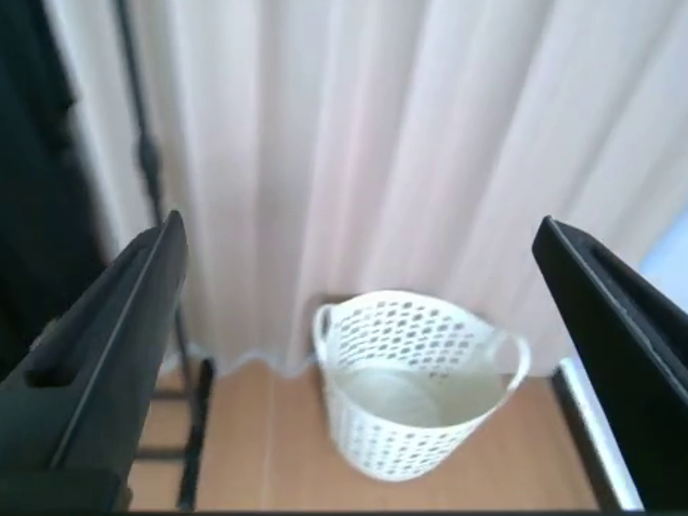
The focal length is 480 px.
I'd like to know the distance between the point at [20, 113] and the point at [605, 82]. Use cm. -> 97.1 centimeters or so.
What's the range from the camera to the point at [319, 285] (cm)? -> Close to 116.5 centimeters.
How far from the point at [347, 235] is the point at [622, 135] (cm)? -> Roughly 56.5 centimeters.
Of the point at [622, 135] and the point at [328, 487], is the latter farther from the camera? Yes or no? -> Yes.
Going by depth from the camera, is the point at [670, 94] the nearer one relative to the point at [20, 113]? Yes or no? -> No.
Give me the depth of the point at [605, 82]. Use cm. -> Roughly 82.5 centimeters.
How far off is the point at [347, 235] from whoever took this picture (cm)? -> Its depth is about 105.6 centimeters.
